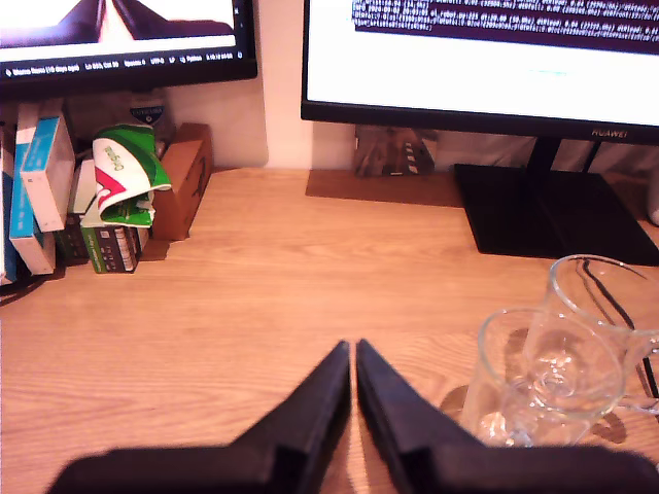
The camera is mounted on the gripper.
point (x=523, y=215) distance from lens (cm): 51.0
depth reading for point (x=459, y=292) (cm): 41.0
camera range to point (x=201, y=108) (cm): 52.4
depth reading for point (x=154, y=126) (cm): 50.4
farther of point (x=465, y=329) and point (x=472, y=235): point (x=472, y=235)
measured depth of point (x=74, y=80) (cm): 38.8
